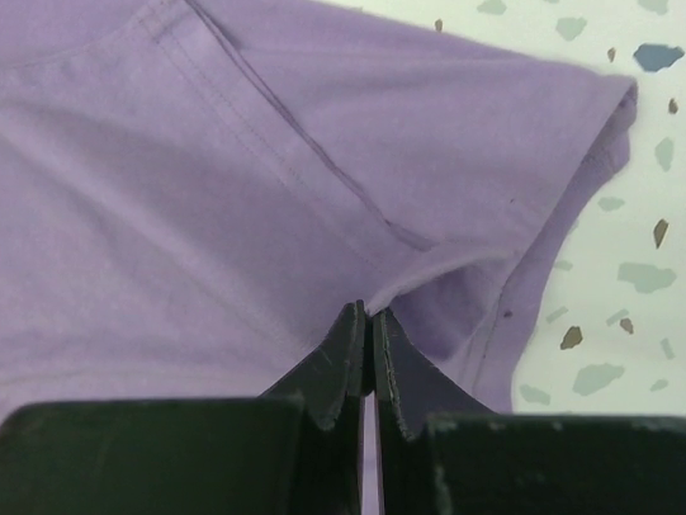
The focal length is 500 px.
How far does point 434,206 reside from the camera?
0.213m

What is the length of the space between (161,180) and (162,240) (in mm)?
26

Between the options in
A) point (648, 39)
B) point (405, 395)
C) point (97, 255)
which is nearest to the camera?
point (405, 395)

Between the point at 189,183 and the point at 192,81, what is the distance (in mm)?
43

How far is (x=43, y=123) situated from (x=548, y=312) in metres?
0.239

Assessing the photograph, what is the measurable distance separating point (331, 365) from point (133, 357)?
0.180 m

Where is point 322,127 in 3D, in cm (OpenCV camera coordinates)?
(-0.8, -5.5, 21.2)

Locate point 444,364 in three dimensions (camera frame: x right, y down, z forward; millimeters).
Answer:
(45, 48, 220)

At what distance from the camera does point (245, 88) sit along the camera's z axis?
210 mm

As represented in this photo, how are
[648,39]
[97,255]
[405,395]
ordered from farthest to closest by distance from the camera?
[97,255] > [648,39] > [405,395]

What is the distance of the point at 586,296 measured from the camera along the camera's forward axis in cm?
22.0

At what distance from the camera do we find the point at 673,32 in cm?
19.5

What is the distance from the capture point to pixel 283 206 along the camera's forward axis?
0.222 m

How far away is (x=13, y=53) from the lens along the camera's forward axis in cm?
22.2

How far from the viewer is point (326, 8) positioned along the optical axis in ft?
0.674

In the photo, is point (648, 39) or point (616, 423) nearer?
point (616, 423)

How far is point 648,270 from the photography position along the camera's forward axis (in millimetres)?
215

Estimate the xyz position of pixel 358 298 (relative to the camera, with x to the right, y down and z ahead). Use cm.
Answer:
(0.7, 1.9, 22.5)

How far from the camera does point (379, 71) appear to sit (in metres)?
0.203

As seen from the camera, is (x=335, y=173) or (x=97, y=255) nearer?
(x=335, y=173)

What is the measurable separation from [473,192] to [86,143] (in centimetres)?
16.8

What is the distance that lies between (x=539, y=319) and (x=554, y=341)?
0.014m

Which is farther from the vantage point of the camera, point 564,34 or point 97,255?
point 97,255
